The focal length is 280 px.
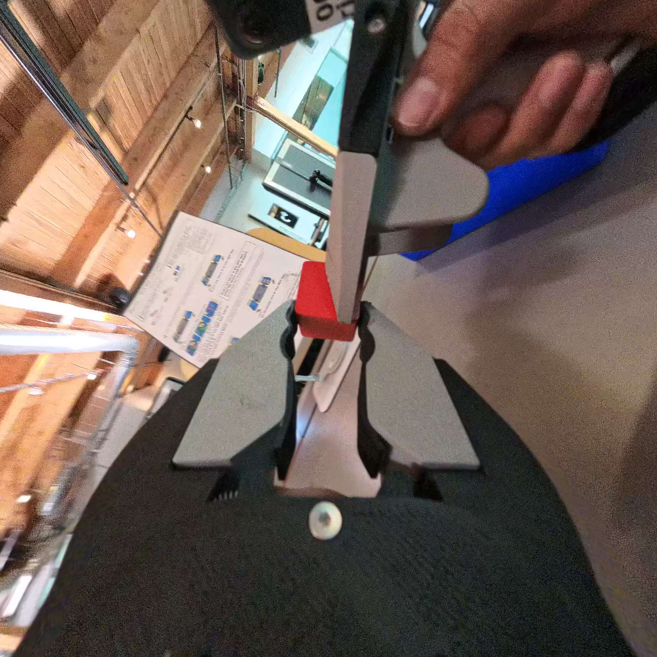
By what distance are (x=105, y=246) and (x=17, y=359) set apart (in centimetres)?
188.1

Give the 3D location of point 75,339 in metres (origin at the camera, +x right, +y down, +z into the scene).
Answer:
(-2.831, 0.121, 3.084)

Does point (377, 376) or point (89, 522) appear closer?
point (89, 522)

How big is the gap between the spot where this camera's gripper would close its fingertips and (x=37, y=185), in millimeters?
3653

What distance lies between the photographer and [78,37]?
247.5cm

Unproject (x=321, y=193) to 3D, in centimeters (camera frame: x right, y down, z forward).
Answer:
(-2.7, -49.9, 101.6)

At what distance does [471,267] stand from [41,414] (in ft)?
20.078

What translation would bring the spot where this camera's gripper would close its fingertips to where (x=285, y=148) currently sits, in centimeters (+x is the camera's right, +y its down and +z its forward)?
(-15.8, -64.8, 86.2)

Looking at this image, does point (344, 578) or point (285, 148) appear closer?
point (344, 578)

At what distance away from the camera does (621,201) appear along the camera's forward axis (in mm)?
200

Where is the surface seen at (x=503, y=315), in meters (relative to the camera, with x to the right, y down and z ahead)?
(0.159, -0.012, 0.250)

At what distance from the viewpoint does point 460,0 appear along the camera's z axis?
0.090m

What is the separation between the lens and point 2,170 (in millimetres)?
2325

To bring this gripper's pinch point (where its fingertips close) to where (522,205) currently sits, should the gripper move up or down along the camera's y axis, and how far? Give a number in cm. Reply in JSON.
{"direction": "up", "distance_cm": 11.6}

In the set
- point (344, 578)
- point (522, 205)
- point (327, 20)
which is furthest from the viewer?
point (522, 205)

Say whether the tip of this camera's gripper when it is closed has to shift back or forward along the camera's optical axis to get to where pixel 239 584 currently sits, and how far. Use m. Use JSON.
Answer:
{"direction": "back", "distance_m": 0.110}

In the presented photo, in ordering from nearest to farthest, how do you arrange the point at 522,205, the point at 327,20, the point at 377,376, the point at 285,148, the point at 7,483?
the point at 377,376
the point at 327,20
the point at 522,205
the point at 285,148
the point at 7,483

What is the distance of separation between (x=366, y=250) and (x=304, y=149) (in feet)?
3.587

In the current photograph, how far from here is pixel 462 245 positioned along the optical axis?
364 millimetres

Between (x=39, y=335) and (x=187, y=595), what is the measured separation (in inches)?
144.50

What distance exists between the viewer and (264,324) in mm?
111

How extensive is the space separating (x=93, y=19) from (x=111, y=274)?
3.195 metres

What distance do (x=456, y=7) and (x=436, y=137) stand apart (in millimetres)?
35

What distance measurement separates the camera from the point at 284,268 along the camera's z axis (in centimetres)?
53.2

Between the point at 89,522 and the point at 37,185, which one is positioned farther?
the point at 37,185

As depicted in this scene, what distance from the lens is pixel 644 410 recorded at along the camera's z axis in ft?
0.463

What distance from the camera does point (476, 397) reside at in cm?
8.0
